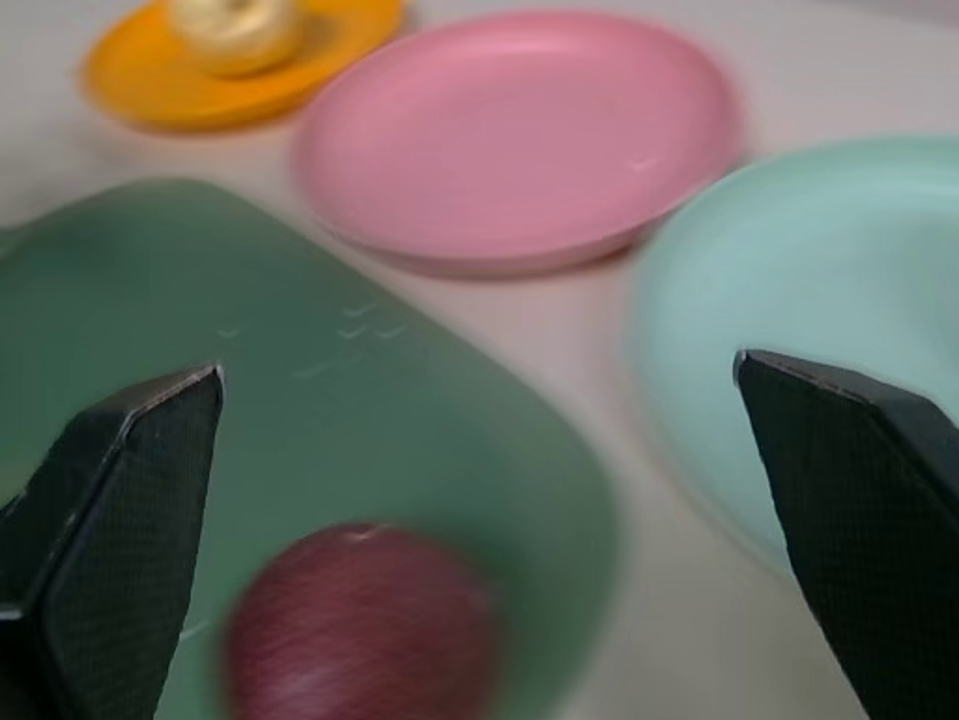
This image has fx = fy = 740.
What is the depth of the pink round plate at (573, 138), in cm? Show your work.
Real size ≈ 19.0 cm
Edge pixels: (297, 153), (741, 129)
Apparent size = sqrt((741 - 297)^2 + (153 - 129)^2) = 445 px
Distance from the camera = focal length * real size / apparent size = 740 * 19.0 / 445 = 31.6 cm
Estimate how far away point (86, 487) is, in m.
0.06
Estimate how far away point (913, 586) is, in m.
0.07
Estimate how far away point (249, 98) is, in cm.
41.0
